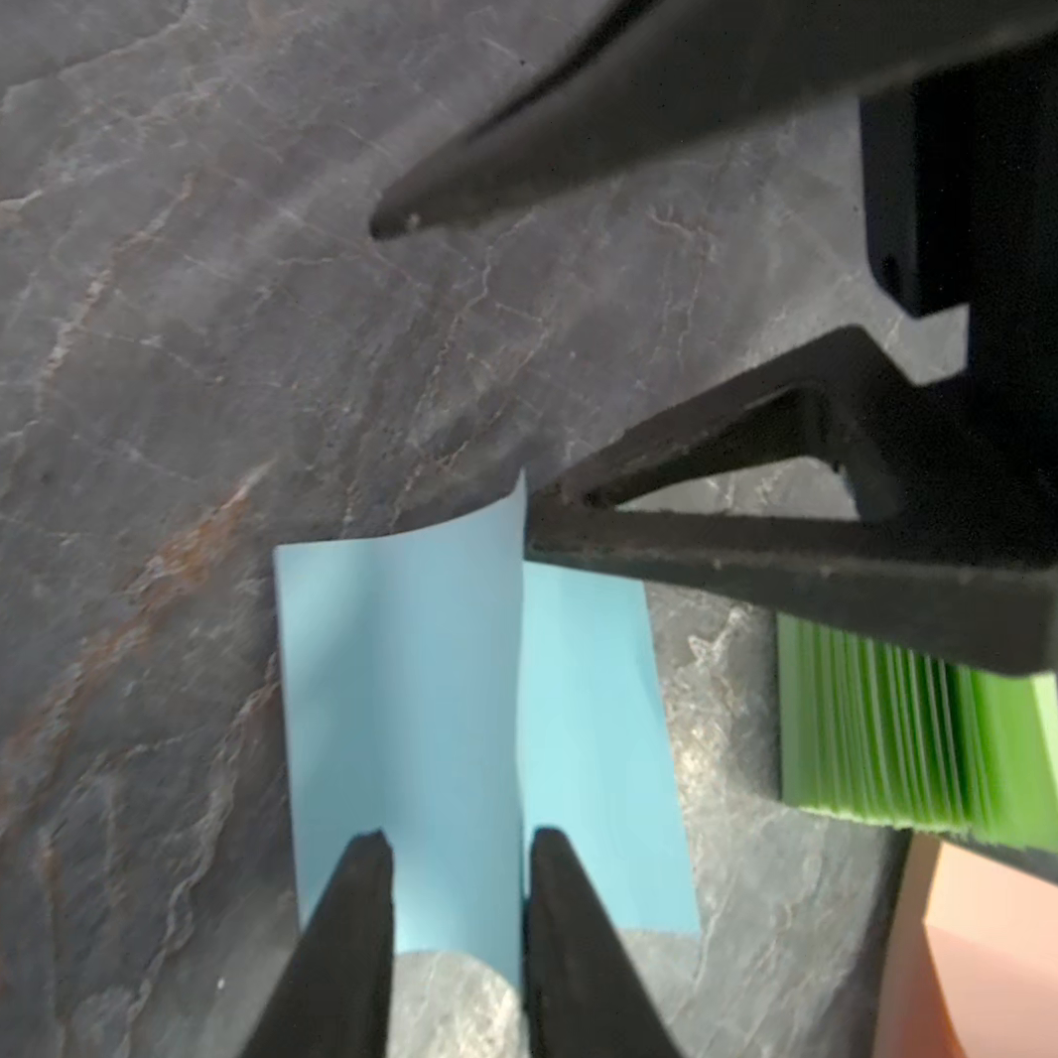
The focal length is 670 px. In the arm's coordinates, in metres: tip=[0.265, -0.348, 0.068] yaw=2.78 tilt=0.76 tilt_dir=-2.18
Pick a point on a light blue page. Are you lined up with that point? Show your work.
Light blue page: at (597, 757)
Going straight down, the gripper lands at: (396, 815)
Offset right in the picture ≈ 0.046 m
Offset up in the picture ≈ 0.009 m
Picture right, in the arm's axes = (cos(yaw), sin(yaw)) = (cos(2.78), sin(2.78)) = (-0.935, 0.354)
Picture up, in the arm's axes = (-sin(yaw), cos(yaw)) = (-0.354, -0.935)
Move = offset right × picture right + offset up × picture up = 0.046 × (-0.935, 0.354) + 0.009 × (-0.354, -0.935) = (-0.046, 0.008) m
Target = tip + move = (0.265, -0.348) + (-0.046, 0.008) = (0.219, -0.340) m
Length of the move = √((-0.046)² + 0.008²) = 0.047 m
Lined up (within 0.02 m)? 0.047 ≥ 0.02, so no
